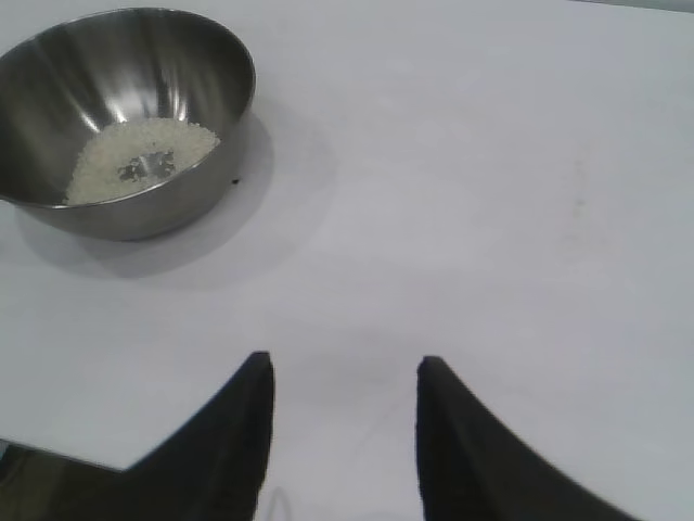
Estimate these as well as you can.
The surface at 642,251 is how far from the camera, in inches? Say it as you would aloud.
thirteen inches
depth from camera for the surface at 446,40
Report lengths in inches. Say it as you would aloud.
seventeen inches
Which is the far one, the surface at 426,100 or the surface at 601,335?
the surface at 426,100
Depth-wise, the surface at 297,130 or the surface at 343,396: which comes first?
the surface at 343,396
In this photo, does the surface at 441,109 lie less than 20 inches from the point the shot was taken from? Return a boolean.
true
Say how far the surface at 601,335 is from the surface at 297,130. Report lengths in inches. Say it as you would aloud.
nine inches
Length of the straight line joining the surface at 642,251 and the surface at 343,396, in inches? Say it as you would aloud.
seven inches
